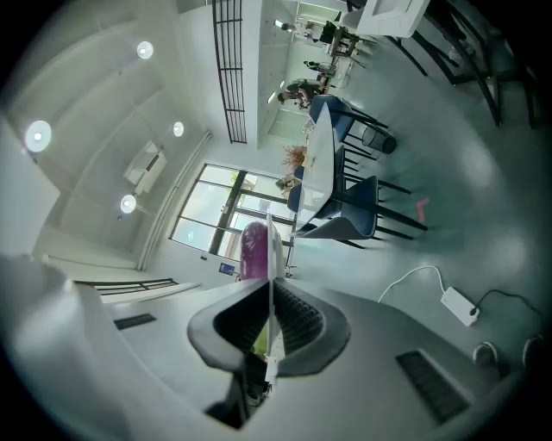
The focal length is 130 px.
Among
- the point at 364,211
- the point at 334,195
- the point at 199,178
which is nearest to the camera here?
the point at 334,195

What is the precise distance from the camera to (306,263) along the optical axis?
2.681 metres

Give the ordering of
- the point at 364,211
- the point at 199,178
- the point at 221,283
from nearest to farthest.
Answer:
the point at 364,211
the point at 221,283
the point at 199,178

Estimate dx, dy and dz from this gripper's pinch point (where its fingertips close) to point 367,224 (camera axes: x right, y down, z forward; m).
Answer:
(0.542, -0.011, 0.556)

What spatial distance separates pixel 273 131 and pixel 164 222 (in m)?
6.200

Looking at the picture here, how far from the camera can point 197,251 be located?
385.5 cm

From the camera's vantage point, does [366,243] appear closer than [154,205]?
Yes

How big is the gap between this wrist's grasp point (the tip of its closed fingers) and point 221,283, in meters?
4.325

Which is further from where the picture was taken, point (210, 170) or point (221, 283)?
point (210, 170)

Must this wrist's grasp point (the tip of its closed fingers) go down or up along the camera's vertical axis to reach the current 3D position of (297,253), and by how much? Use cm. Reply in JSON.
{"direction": "down", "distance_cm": 96.8}

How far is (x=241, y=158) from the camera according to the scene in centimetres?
510.6

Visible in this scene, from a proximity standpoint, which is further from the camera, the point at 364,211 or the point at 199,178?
the point at 199,178

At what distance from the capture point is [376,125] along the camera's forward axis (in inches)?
35.89

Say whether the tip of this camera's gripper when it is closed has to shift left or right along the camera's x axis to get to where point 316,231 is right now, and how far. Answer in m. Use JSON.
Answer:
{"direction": "right", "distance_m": 0.203}

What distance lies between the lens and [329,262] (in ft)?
5.908

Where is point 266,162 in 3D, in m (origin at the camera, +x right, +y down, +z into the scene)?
(-0.343, -2.255, 5.110)

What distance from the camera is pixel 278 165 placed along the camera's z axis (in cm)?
508.5

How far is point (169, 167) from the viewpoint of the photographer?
421.5 centimetres

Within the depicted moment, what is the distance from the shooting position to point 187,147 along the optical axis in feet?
15.277

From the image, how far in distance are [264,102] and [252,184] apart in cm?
328.0

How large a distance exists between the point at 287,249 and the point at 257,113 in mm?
4841

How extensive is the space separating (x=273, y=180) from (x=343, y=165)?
4.249m

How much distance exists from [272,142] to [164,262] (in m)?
6.514

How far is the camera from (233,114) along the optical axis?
4097mm

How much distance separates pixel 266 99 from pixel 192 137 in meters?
3.711

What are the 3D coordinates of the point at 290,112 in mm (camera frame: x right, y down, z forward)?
(873, -6140, 6398)

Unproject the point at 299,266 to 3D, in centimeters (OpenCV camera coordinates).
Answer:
(59.4, 120.7, 303.4)
